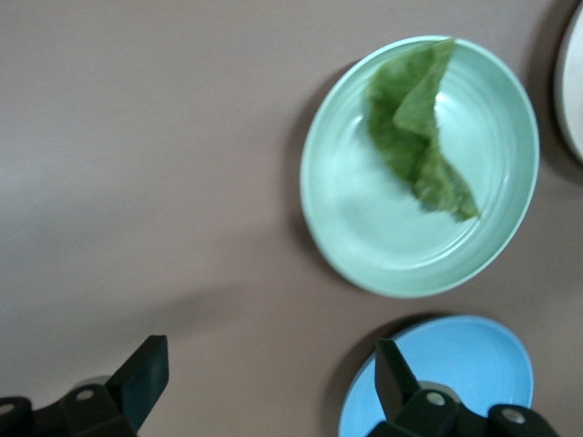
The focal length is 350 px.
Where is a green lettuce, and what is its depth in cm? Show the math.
Location: (414, 67)
Edges: (406, 52), (429, 209)
Span in pixels = sqrt((429 - 406)**2 + (209 - 52)**2) = 159 px
Physical span ~ 12.5 cm
Depth = focal length * physical span / span in pixels = 350 * 12.5 / 159 = 27.5 cm
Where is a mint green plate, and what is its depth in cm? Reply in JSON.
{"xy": [397, 249], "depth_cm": 29.8}
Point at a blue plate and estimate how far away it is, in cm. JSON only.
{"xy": [468, 354], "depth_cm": 33.5}
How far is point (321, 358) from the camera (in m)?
0.315
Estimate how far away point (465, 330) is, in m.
0.323
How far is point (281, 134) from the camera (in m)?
0.267
